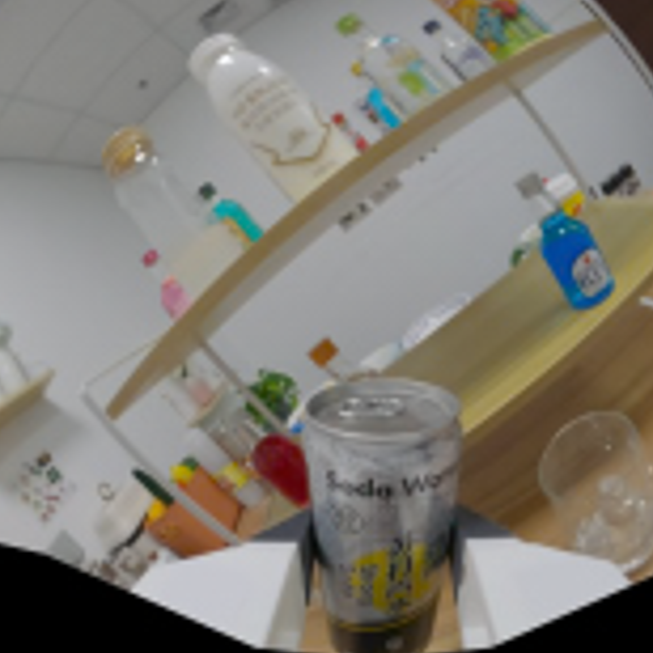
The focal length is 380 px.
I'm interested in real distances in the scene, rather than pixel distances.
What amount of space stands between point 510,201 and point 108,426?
7.037 ft

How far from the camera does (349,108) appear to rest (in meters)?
1.79

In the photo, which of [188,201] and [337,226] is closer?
[188,201]

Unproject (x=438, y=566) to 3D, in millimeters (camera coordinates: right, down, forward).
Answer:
(34, 78, 98)

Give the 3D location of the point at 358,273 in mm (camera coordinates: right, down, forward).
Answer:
(170, -290, 2011)

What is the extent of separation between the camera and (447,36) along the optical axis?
0.26m

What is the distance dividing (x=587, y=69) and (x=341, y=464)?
9.288 feet

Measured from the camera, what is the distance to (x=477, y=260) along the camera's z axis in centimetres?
193.3

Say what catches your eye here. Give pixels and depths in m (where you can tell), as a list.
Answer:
- shelf (409, 133): 0.174 m
- soda can (383, 515): 0.089 m
- clear glass (604, 481)

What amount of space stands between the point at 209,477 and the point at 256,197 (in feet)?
5.25

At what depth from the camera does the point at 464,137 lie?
176.9 centimetres

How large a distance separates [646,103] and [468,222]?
187.6cm

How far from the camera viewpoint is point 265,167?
21.1cm

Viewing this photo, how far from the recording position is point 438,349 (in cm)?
35.0

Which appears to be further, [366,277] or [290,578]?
[366,277]

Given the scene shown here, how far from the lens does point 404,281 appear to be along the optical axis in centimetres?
199.9

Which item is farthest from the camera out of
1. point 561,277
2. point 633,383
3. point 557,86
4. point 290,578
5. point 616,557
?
point 557,86

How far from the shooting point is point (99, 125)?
159.0 centimetres
